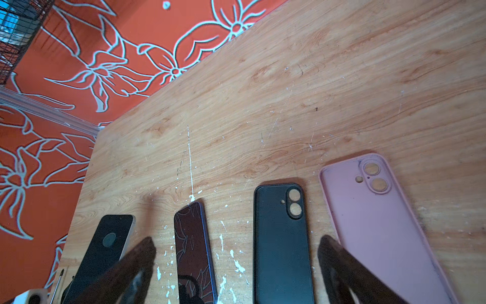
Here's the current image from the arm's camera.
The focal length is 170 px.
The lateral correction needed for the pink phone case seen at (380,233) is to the right.
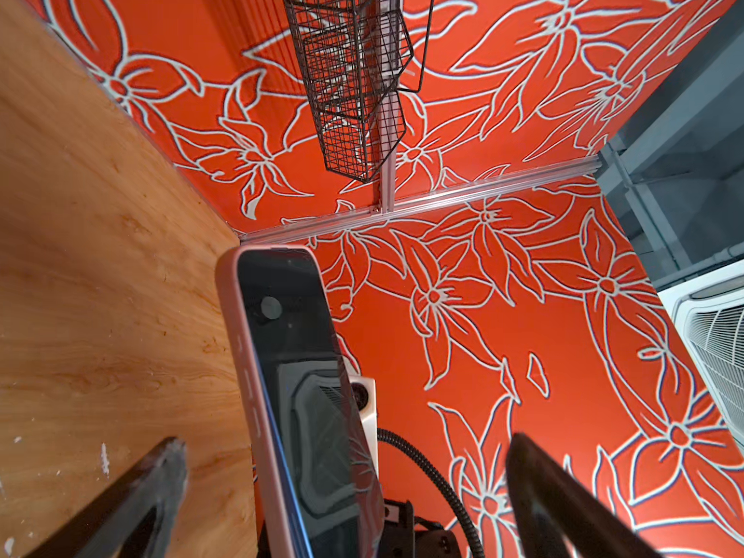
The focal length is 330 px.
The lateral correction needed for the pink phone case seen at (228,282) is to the left.
